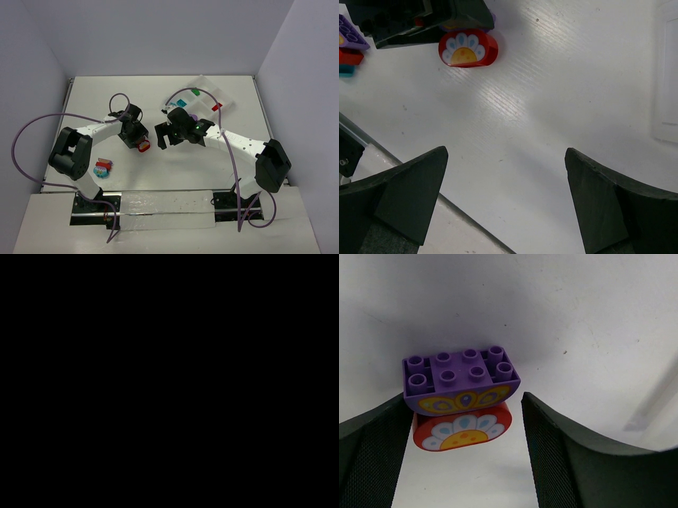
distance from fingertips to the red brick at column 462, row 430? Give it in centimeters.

Around 2.2 cm.

